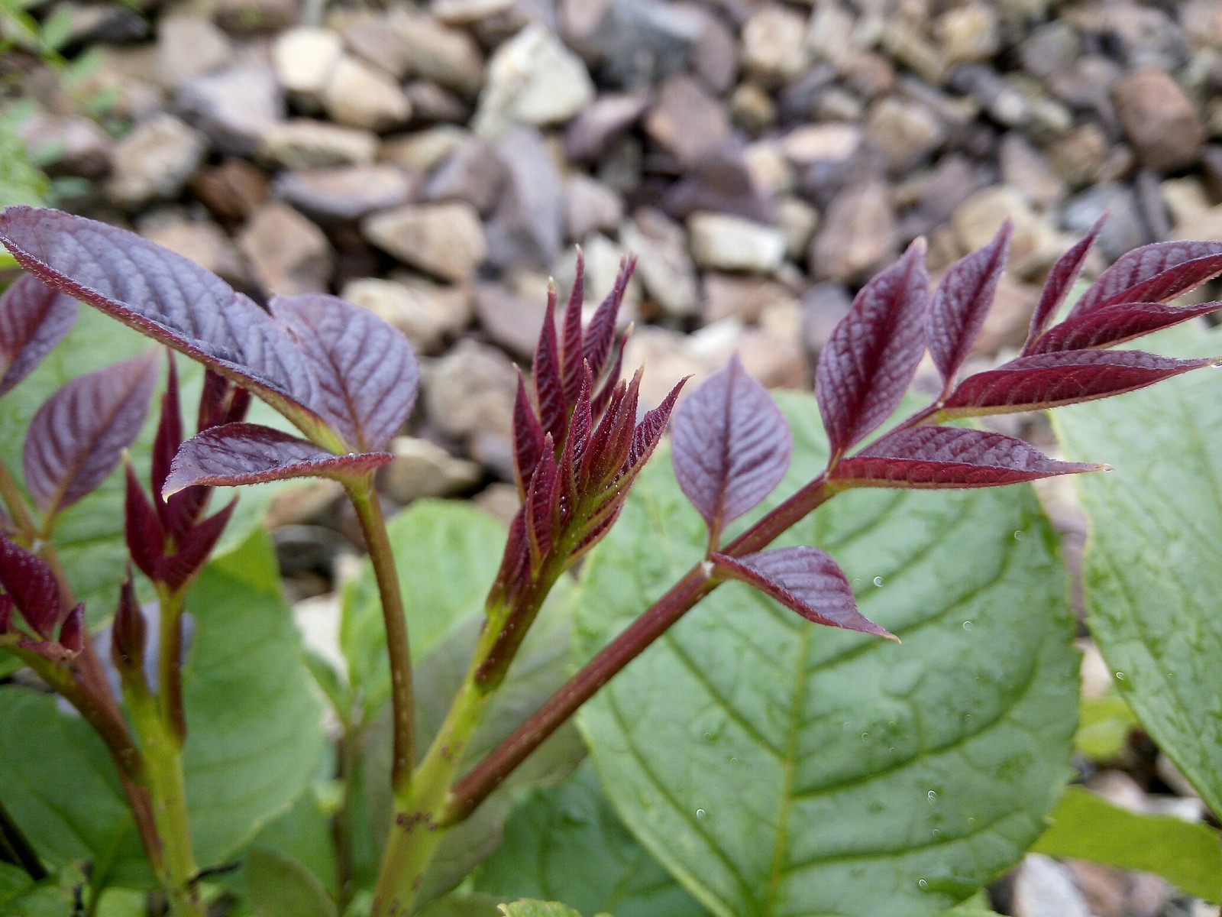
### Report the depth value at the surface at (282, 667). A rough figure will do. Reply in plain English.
Around 19cm.

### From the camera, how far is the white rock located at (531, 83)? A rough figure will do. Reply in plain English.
The white rock located at (531, 83) sits about 44cm away.

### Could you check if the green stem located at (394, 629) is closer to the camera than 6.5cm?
no

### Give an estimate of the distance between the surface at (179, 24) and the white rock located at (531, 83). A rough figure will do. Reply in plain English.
That's roughly 13cm.

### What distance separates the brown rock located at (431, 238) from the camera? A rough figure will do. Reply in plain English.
Approximately 41cm.

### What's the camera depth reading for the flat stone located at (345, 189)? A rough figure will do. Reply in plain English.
Maybe 41cm.

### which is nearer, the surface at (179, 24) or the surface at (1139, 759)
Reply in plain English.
The surface at (1139, 759) is closer.

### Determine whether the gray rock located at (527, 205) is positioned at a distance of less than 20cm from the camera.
no

